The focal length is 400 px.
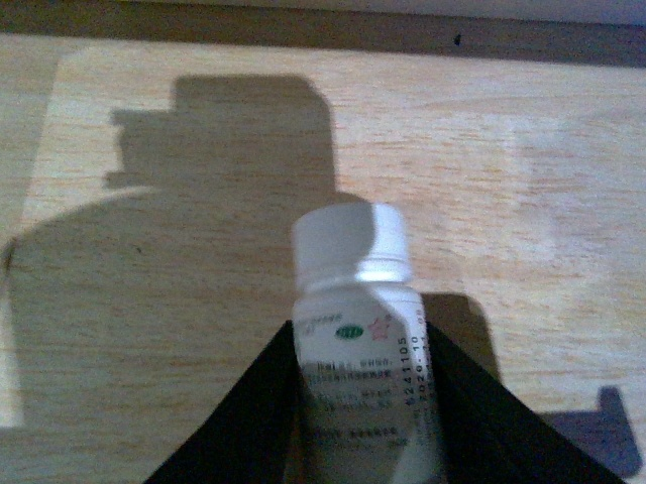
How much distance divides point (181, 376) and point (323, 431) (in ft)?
0.137

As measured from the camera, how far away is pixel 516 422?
2.60 inches

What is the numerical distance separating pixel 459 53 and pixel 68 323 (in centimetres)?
14.2

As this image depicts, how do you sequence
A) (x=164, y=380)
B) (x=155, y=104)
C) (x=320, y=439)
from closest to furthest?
(x=320, y=439) < (x=164, y=380) < (x=155, y=104)

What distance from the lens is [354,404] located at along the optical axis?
77mm

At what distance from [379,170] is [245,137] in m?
0.041

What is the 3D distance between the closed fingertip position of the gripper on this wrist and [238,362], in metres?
0.030

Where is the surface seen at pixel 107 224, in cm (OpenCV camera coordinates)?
(-6.0, -0.6, 11.0)

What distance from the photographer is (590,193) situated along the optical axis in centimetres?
12.0

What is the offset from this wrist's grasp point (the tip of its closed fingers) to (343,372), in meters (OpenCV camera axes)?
(-0.004, 0.002, -0.022)

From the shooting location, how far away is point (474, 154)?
121 mm

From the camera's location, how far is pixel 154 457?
9.5 cm

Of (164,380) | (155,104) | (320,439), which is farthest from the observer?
(155,104)

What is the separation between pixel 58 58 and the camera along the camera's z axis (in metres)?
0.125

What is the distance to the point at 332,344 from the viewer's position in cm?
8.0

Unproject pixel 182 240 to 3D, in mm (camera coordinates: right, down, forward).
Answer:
(-39, -2, 110)

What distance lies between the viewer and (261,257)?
0.110 metres

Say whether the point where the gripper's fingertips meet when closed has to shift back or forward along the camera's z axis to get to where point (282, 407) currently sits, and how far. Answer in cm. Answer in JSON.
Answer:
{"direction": "back", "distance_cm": 2.3}

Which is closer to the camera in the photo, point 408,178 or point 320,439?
point 320,439

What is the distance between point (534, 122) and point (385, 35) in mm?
56

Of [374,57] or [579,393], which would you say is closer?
[579,393]

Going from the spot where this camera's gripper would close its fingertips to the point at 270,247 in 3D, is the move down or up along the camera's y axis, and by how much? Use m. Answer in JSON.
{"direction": "up", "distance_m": 0.022}

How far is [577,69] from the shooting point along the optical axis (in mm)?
133

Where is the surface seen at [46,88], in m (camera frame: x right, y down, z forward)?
(-0.084, -0.048, 0.121)

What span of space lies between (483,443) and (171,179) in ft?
0.329

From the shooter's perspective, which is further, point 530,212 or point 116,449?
point 530,212
